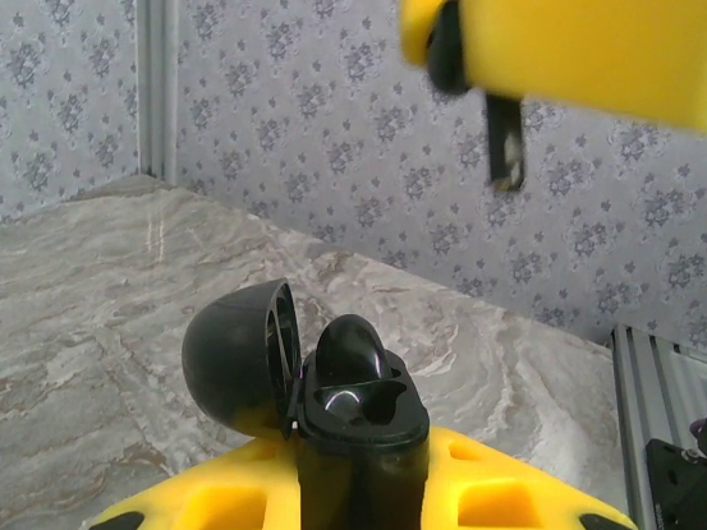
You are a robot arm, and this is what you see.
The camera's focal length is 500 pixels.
Okay, how far behind the black charging case at pixel column 358, row 478 does the surface at column 224, row 289 sit? Use centimetres. Digits only.

48.6

Depth estimate for the black earbud at pixel column 353, row 350, please. Use centimetres. Digits only.

8.2

The surface at column 480, row 27 further away than the surface at column 385, row 286? Write 1 for yes and 0 for no.

0

So how far away from us is the surface at column 592, row 450 in this picture? Use centimetres. Digits only.

45.5

